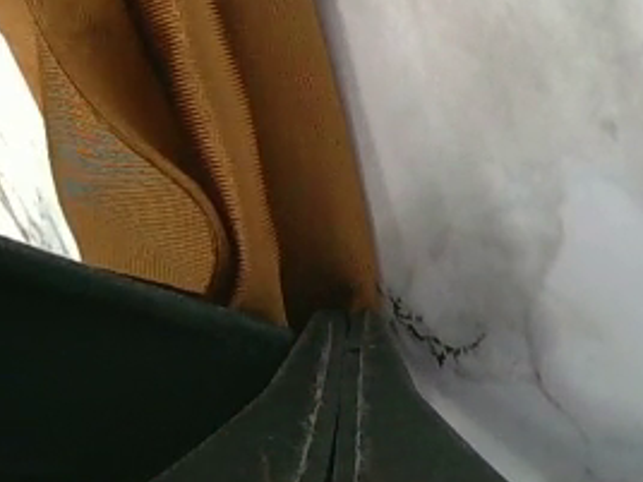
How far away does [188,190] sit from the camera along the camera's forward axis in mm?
138

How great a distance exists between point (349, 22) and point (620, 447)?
70mm

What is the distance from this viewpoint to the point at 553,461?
134 millimetres

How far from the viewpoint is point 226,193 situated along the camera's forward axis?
0.452 ft

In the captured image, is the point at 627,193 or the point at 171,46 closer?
the point at 627,193

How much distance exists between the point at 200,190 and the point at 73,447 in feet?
0.15

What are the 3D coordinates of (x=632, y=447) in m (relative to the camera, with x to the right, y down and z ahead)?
(0.041, 0.027, 0.122)

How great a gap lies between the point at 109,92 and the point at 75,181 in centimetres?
2.3

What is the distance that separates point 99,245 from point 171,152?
0.095 feet

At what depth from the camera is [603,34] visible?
0.10 meters

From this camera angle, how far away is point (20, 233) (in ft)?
0.83

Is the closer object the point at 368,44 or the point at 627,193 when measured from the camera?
the point at 627,193

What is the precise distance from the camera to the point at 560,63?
111 millimetres

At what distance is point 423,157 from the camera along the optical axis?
0.438 ft

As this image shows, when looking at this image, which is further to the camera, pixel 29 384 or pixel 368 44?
pixel 368 44

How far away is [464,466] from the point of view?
86 mm

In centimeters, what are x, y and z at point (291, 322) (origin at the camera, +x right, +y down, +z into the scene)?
(-0.5, 1.3, 15.0)

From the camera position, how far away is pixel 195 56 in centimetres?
13.5

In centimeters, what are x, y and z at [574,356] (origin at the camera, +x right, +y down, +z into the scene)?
(3.4, 1.5, 12.5)

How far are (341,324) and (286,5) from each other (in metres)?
0.05

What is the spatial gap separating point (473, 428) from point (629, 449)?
0.03 m
